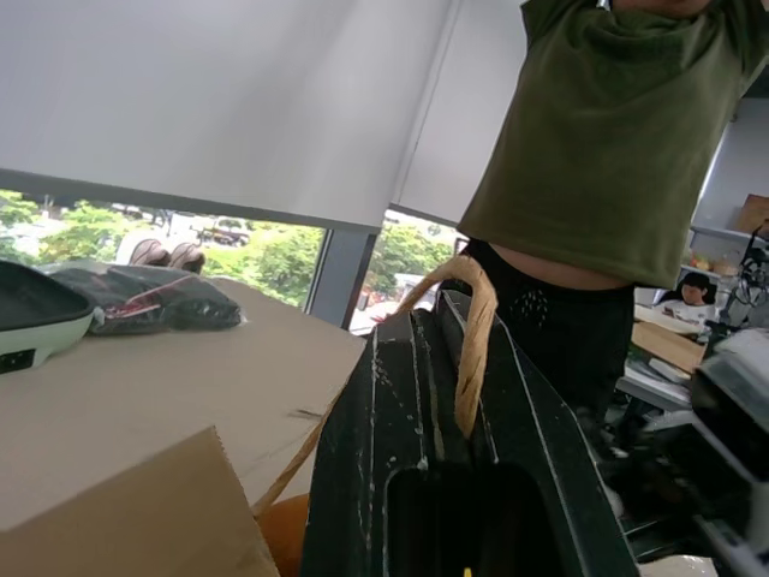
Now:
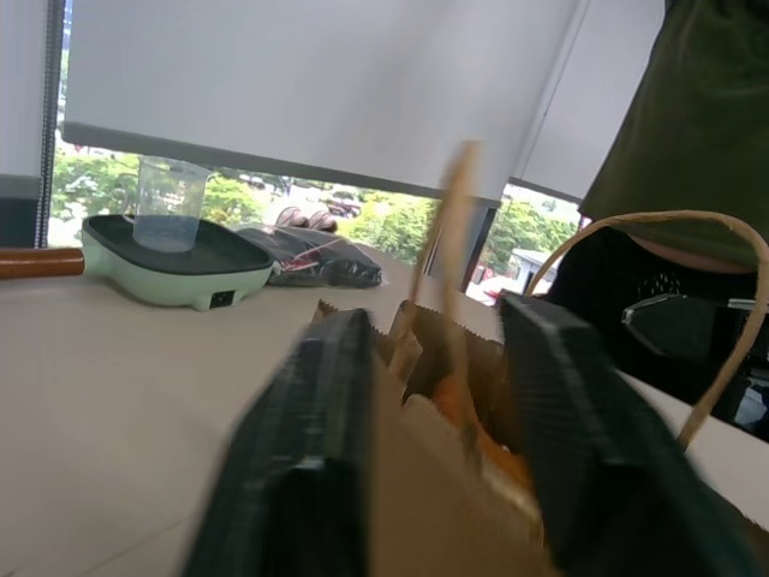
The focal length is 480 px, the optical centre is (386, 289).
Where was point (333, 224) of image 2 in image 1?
[200, 257]
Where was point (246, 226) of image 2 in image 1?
[70, 266]
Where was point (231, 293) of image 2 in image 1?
[30, 353]
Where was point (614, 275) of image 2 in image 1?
hidden
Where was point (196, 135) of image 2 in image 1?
[7, 160]
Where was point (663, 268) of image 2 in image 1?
[532, 286]
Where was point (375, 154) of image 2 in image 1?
[241, 182]
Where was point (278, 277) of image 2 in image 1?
[102, 326]
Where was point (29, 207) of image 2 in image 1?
out of view
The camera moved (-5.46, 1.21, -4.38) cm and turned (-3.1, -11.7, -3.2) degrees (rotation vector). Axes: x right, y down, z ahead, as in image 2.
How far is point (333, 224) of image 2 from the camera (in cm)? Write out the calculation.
Match in image 1: (200, 257)
Lens distortion: small
With the camera's turn undone = (200, 257) rotated by (3.1, 11.7, 3.2) degrees = (308, 226)
Parallax in x = 308 − 333 = -25 px
Pixels from centre = 308 − 386 = -78 px
Depth = (focal length × move right − pixels from centre × move ahead) ÷ parallax = (480 × (-5.46) − (-78) × (-4.38)) ÷ (-25) = (-2620.8 − 341.64) ÷ (-25) = -2962.44 ÷ (-25) = 118.5 cm
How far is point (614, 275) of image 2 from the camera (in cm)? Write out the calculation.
Match in image 1: hidden, so can't triangulate
Estimated depth ≈ 87.4 cm
